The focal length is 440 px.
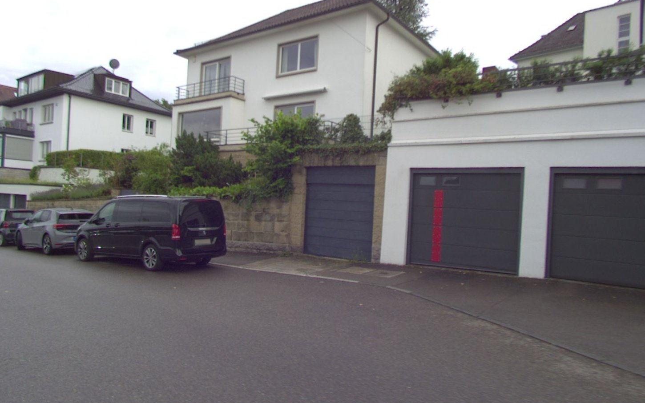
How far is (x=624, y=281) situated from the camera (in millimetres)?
9340

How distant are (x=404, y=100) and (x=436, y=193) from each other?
264 centimetres

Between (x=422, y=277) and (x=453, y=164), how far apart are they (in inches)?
113

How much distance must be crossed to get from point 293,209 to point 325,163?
185 cm

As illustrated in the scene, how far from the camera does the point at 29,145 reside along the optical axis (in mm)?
38613

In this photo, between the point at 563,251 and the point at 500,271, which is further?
the point at 500,271

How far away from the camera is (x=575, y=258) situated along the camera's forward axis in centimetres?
981

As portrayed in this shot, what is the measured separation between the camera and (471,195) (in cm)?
1107

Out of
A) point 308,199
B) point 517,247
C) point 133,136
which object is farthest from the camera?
point 133,136

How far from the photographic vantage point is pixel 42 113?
126ft

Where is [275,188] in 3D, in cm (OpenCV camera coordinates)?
(-155, -42, 1454)

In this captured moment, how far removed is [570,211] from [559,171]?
885mm

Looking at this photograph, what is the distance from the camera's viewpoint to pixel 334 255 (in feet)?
44.0

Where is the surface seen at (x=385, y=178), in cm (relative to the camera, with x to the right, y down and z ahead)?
(172, -63, 1228)

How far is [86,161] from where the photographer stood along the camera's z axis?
96.1 feet

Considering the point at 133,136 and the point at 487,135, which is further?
the point at 133,136

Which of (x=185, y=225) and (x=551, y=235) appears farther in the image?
(x=185, y=225)

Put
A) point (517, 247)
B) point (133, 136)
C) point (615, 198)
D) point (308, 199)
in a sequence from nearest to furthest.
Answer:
point (615, 198)
point (517, 247)
point (308, 199)
point (133, 136)

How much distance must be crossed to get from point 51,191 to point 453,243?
2354 centimetres

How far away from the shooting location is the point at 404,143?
11899mm

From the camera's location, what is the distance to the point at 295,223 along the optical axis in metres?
14.0

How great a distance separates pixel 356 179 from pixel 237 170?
7.46m

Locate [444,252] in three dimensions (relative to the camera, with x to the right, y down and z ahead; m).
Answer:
(3.06, 1.26, 11.41)
